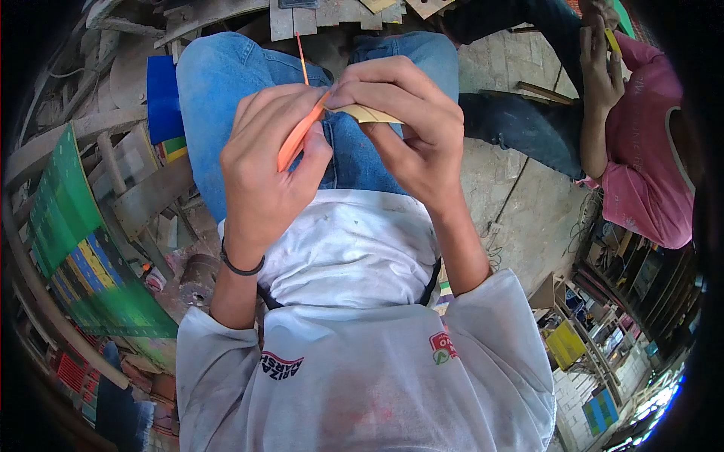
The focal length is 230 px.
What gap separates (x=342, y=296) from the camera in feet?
0.906

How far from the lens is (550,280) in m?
1.581

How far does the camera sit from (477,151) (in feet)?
2.886

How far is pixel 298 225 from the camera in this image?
26.7 cm

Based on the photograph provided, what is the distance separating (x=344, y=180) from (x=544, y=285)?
2.415 metres

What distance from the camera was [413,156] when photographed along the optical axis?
0.464 feet

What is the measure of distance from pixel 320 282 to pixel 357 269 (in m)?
0.051

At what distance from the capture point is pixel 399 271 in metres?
0.306

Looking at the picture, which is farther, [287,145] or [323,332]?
[323,332]

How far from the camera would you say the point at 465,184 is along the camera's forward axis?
0.968 metres

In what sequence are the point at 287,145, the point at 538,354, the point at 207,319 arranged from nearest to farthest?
the point at 287,145 < the point at 538,354 < the point at 207,319

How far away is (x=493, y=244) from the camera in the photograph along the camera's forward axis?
120.9 centimetres

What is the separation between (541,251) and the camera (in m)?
1.372

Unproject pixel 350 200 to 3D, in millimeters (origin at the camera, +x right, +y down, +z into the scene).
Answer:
(-9, -38, 283)

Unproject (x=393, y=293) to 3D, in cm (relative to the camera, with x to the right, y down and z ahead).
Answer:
(4.6, 7.9, 28.9)

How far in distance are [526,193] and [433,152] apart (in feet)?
4.247

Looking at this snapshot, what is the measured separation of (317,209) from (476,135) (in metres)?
0.398

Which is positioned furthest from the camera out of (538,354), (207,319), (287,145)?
(207,319)

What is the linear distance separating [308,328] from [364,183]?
192mm

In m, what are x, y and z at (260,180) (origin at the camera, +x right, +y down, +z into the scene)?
(-0.054, -0.029, 0.120)

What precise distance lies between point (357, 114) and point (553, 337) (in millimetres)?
2309
